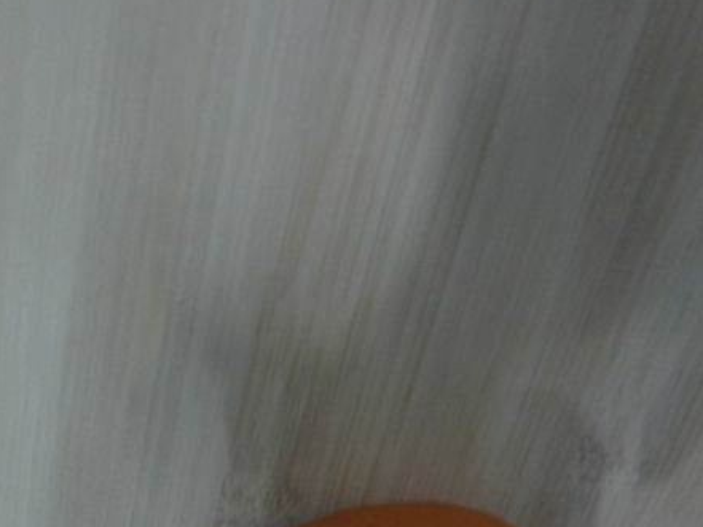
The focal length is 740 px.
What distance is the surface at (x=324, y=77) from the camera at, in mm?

143

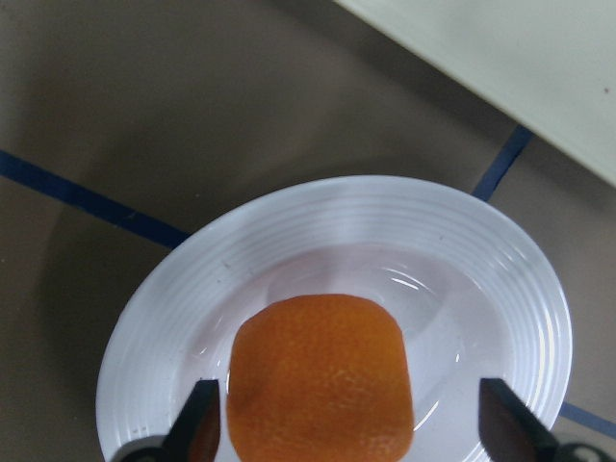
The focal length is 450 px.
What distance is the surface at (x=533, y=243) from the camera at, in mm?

195

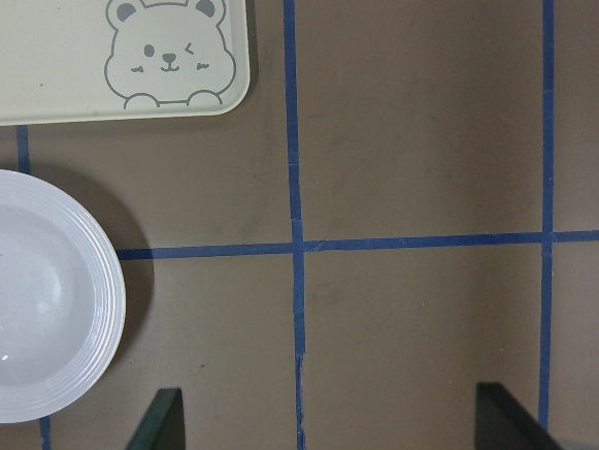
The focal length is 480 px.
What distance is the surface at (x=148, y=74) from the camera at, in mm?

428

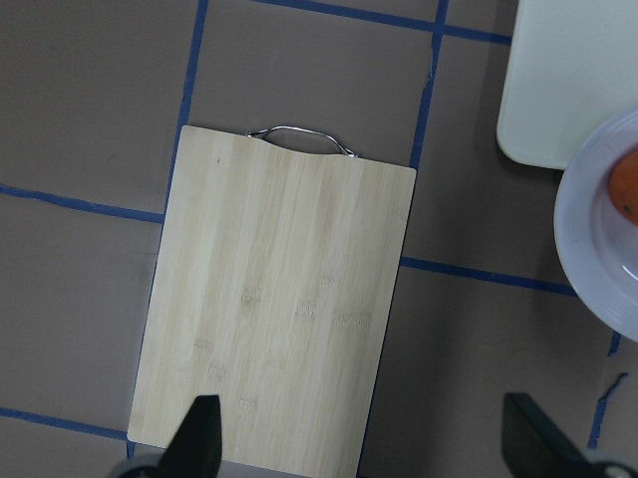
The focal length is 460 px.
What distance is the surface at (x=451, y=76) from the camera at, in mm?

472

